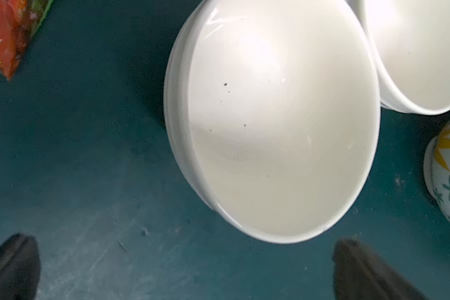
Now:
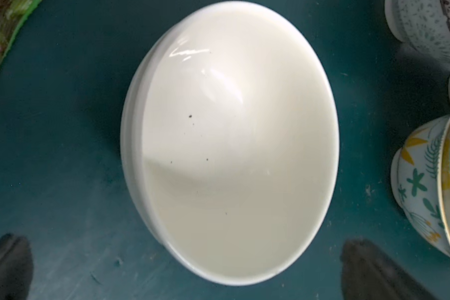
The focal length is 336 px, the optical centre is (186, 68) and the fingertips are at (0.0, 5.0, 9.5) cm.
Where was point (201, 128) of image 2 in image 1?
[236, 95]
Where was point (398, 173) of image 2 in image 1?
[432, 162]
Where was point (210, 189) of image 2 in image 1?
[250, 154]
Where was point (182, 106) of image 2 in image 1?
[217, 74]
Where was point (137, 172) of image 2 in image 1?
[183, 134]
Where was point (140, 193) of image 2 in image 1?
[186, 153]
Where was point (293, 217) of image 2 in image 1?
[333, 183]
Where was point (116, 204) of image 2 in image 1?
[143, 176]
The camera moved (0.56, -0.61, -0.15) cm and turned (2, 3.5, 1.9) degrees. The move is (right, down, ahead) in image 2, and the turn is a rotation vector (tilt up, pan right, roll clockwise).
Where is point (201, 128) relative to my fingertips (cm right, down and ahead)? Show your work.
In image 1: (236, 95)
Lens distortion: small, but non-square pixels can throw off triangulation
Depth by eye ≈ 19.5 cm
Right of the camera ≈ 0.8 cm
Down from the camera ≈ 3.2 cm
From the fingertips = (right, down, depth) − fingertips = (0.8, 3.2, 19.5) − (0.0, 5.0, 9.5) = (0.8, -1.8, 10.0) cm
If I closed now, would that point be between the fingertips? no
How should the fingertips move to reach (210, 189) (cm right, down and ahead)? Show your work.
In image 1: (250, 154)
Lens distortion: small, but non-square pixels can throw off triangulation
Depth by eye ≈ 18.3 cm
Right of the camera ≈ 1.3 cm
Down from the camera ≈ 6.2 cm
From the fingertips = (right, down, depth) − fingertips = (1.3, 6.2, 18.3) − (0.0, 5.0, 9.5) = (1.3, 1.2, 8.8) cm
If I closed now, would that point be between the fingertips? no
